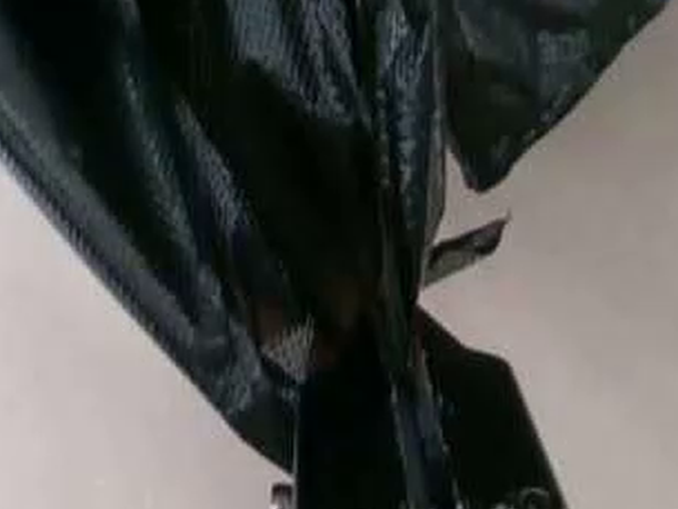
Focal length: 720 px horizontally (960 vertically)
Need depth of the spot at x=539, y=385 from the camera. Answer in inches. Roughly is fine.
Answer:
Roughly 16 in
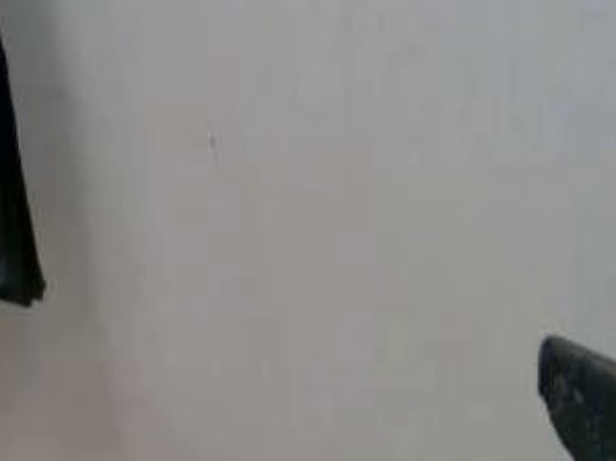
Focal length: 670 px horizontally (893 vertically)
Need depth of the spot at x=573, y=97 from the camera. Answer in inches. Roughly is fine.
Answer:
Roughly 19 in
